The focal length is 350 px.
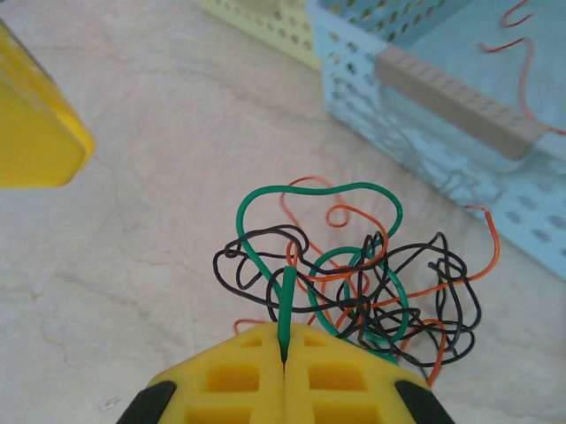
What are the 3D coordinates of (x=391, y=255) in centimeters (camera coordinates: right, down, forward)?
(6.5, 2.5, 20.0)

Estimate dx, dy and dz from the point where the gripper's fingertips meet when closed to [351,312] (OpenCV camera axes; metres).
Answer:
(0.036, 0.016, 0.087)

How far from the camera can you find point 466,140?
16.9 cm

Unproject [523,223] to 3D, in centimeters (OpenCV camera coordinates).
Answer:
(12.5, 0.5, 17.6)

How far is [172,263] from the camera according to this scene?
0.22 metres

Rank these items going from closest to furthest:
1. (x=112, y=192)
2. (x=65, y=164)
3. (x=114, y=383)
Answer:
1. (x=65, y=164)
2. (x=114, y=383)
3. (x=112, y=192)

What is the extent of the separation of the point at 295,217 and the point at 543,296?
0.14 metres

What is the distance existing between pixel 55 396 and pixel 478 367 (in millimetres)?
221

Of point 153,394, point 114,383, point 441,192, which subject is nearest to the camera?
point 153,394

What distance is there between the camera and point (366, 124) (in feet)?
0.76

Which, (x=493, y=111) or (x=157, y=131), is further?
(x=157, y=131)

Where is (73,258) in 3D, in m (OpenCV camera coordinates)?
(-0.136, 0.030, 0.229)

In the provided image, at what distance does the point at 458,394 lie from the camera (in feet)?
0.54

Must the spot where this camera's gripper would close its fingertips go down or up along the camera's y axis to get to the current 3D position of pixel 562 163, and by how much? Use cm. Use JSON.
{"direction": "up", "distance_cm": 5.4}

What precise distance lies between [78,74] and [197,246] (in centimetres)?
24.1

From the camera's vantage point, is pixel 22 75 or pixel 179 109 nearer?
pixel 22 75

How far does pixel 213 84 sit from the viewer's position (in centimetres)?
30.2

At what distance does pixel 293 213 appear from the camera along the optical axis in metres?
0.23

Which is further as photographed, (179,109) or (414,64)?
(179,109)

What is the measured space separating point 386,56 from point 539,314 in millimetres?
152

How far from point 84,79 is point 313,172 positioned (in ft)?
0.82

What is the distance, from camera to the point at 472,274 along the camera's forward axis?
19.1 cm

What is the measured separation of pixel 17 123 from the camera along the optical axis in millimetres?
88

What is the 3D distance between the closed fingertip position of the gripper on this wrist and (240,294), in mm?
109

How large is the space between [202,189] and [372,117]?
0.408 feet

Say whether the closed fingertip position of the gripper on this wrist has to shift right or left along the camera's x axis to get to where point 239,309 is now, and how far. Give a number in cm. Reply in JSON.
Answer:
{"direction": "left", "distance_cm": 2.4}

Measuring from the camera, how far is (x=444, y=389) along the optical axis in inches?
6.50
